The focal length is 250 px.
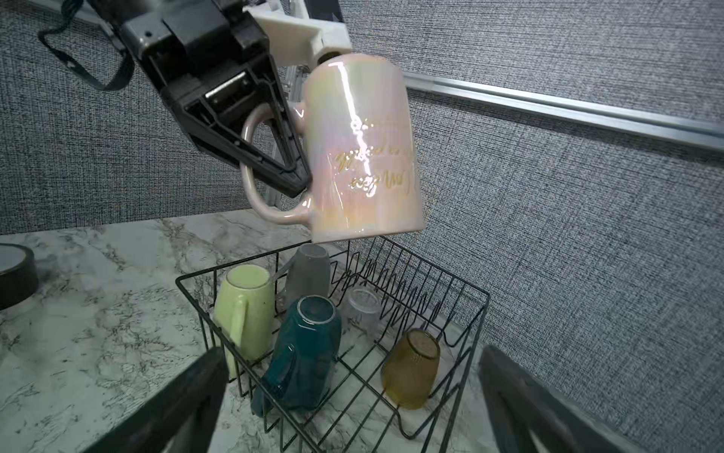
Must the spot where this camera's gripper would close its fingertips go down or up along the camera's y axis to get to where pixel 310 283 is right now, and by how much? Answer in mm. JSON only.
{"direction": "down", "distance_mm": 50}

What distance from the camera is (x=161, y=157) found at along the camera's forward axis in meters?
0.66

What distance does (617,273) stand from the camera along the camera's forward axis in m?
0.44

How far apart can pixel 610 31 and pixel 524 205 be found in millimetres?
285

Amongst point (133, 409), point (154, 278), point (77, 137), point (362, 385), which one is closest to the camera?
point (133, 409)

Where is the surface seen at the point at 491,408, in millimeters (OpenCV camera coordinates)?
(49, 63, 90)

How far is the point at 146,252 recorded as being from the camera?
1.819ft

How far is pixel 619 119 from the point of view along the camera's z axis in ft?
1.32

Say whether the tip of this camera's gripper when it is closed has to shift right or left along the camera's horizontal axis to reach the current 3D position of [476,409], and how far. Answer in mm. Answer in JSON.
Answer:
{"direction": "right", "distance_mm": 203}

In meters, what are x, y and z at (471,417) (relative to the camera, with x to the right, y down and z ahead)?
(0.189, 0.291, 0.400)

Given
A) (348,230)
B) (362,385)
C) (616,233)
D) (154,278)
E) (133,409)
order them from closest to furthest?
(348,230) < (133,409) < (362,385) < (616,233) < (154,278)

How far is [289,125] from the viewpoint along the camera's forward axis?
0.17m

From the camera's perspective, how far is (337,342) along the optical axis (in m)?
0.32

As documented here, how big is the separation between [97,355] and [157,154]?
0.47 meters

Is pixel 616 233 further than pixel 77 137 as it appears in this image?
No

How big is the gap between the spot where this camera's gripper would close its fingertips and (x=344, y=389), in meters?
0.35

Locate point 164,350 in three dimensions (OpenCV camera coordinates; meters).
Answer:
(-0.274, 0.178, 0.370)

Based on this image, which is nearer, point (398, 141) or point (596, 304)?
point (398, 141)

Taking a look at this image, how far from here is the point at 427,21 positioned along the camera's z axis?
0.60m

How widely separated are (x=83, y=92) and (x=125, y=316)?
0.45m

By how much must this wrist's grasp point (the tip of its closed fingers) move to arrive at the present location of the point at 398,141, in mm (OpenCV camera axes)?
(28, -97, 65)

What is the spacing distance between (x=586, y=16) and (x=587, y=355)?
55.8 centimetres

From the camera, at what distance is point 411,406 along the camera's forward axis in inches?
14.36

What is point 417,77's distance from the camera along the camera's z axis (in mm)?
604

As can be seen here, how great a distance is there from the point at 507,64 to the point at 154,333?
2.539 ft

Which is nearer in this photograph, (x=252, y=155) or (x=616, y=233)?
(x=252, y=155)

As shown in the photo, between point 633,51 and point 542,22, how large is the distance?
147 millimetres
